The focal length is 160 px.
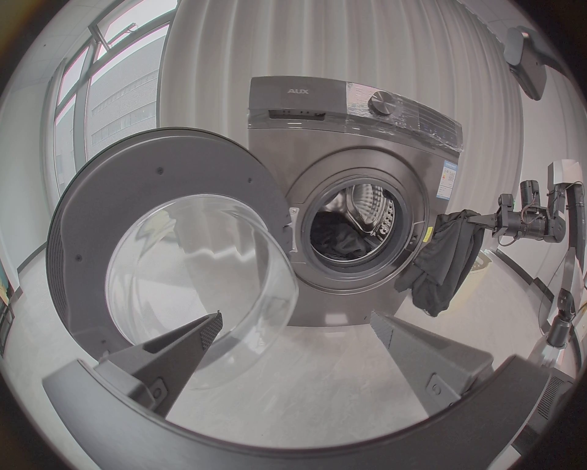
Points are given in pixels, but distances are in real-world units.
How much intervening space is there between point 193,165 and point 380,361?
0.811m

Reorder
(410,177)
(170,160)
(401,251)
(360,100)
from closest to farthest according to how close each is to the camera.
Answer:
(170,160) → (360,100) → (410,177) → (401,251)

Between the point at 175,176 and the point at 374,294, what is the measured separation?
64.4cm

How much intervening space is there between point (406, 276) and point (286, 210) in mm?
375

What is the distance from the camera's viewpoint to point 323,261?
0.510 meters

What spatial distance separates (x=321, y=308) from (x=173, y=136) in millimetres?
624

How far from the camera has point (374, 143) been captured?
1.001ft

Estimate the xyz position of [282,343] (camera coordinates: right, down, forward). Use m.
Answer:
(-0.044, 0.440, 0.563)

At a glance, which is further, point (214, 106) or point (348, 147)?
point (214, 106)

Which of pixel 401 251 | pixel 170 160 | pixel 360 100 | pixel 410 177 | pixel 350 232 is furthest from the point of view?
pixel 350 232

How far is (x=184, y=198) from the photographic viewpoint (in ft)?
0.539

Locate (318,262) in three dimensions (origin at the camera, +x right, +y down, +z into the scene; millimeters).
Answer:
(76, 84, 468)

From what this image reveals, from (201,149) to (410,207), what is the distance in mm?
495

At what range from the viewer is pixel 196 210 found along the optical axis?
0.591ft

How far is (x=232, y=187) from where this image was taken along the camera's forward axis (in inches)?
8.43

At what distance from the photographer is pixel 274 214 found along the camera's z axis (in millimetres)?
306

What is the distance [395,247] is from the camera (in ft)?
1.449

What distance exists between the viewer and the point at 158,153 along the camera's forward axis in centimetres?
12.3

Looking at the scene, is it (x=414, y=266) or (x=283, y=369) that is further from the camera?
(x=283, y=369)

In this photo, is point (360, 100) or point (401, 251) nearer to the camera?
point (360, 100)

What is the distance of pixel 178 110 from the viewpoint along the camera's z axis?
2.035ft

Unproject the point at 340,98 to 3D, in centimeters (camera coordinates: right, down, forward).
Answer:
(10.0, -28.7, 26.1)

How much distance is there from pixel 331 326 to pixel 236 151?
2.369ft
